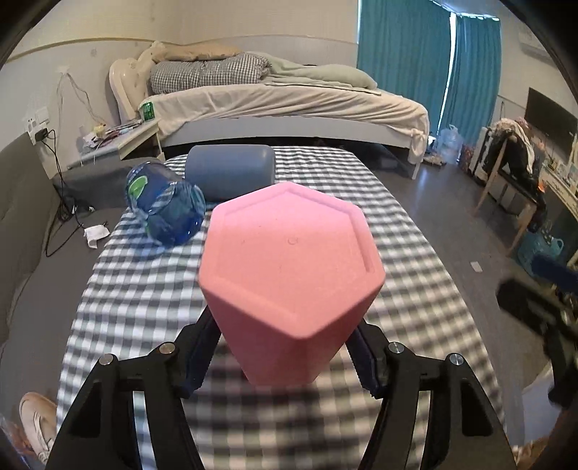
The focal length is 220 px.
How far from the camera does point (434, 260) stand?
205mm

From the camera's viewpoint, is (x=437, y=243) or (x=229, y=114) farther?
(x=229, y=114)

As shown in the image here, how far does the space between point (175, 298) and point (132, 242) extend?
0.109m

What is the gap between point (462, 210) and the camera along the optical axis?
4.072 feet

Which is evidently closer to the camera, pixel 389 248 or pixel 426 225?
pixel 389 248

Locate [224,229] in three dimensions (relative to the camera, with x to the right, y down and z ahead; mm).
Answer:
(-18, -6, 69)

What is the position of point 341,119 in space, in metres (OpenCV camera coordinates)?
(0.375, -0.786, 1.168)

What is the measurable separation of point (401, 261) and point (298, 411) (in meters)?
0.171

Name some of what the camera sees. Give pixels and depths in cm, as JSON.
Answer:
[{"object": "pink cup", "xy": [289, 275], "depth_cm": 6.2}]

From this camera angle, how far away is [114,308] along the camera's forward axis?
156 millimetres

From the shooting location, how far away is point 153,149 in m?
1.082

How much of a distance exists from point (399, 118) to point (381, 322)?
4.888 ft

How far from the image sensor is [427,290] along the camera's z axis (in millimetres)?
179

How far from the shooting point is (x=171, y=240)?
20.5 cm

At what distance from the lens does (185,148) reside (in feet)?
4.489

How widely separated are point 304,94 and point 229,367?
4.497ft

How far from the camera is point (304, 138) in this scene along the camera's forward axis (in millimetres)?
1537

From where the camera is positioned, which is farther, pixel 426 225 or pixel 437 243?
pixel 426 225
